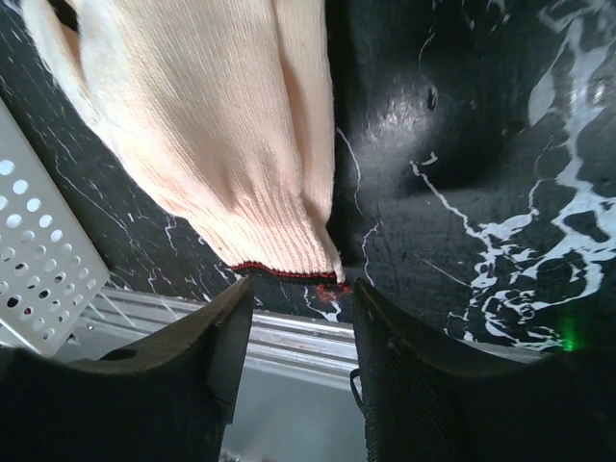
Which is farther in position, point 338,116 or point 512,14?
point 338,116

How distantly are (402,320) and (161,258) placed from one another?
0.742 ft

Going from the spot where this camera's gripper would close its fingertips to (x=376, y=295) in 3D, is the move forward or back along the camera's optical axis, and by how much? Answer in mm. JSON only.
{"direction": "back", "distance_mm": 30}

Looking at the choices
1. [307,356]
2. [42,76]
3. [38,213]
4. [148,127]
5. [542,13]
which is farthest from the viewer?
[307,356]

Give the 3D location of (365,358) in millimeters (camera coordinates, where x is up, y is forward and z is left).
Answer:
(-39, 120, -18)

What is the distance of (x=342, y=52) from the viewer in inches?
5.01

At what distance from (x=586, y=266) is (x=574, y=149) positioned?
5.6 centimetres

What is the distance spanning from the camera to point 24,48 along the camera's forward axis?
0.180 metres

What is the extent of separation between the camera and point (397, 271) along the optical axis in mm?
194

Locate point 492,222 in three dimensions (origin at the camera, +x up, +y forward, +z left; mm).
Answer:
(5, 152, -75)

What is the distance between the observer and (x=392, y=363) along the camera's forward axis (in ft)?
0.271

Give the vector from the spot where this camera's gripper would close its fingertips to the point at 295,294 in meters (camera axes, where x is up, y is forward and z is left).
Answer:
(-0.019, 0.096, 0.006)

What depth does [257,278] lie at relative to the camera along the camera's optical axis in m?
0.248

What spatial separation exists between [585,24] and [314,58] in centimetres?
7.5

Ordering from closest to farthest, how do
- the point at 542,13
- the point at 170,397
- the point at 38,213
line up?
the point at 170,397 < the point at 542,13 < the point at 38,213

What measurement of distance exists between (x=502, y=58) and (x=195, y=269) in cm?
22.6

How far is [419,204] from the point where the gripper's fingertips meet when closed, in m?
0.060

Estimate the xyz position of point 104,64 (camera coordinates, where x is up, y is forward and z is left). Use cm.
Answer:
(5.5, 12.0, 6.6)

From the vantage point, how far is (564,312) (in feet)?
0.564

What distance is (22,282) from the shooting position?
245 millimetres

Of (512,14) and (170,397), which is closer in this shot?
(170,397)

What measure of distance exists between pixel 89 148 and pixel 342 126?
157 mm

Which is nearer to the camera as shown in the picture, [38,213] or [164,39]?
[164,39]

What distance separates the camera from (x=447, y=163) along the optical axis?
142 millimetres

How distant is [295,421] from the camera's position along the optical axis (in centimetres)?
43.2

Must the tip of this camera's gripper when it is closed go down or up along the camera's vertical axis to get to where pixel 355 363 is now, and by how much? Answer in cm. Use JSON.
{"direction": "down", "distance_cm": 7.7}

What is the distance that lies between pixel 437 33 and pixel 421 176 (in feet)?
0.175
